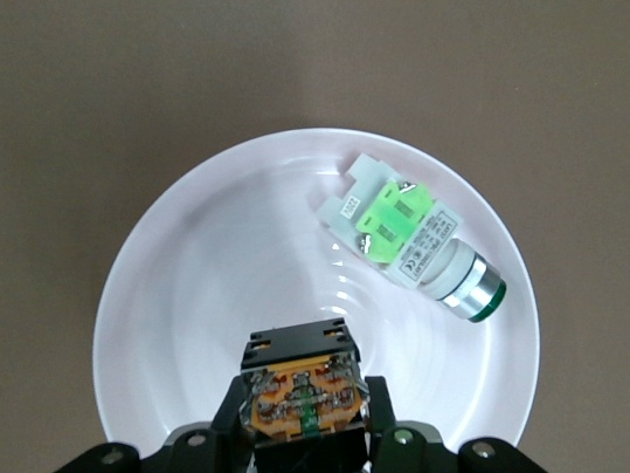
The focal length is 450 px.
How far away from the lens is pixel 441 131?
207 mm

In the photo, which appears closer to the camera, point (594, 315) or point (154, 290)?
point (154, 290)

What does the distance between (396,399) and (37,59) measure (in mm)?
213

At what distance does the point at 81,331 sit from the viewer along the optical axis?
0.195 meters

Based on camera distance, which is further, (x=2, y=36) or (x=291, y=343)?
(x=2, y=36)

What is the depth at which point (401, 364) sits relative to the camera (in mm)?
203

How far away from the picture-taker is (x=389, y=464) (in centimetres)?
10.2

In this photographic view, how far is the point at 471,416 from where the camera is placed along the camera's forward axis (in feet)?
0.662

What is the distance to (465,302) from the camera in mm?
181

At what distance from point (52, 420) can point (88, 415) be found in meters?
0.014

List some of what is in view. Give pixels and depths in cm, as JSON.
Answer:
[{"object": "orange switch", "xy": [303, 395], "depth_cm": 13.4}]

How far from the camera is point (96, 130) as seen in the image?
0.641 ft

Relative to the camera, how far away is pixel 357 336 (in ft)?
0.665

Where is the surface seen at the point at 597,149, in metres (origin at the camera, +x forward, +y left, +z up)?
(0.212, -0.138, 0.043)

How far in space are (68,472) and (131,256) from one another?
3.61 inches

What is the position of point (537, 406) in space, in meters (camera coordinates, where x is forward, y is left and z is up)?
(0.211, -0.107, -0.082)

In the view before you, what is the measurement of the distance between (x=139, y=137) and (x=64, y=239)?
53 mm
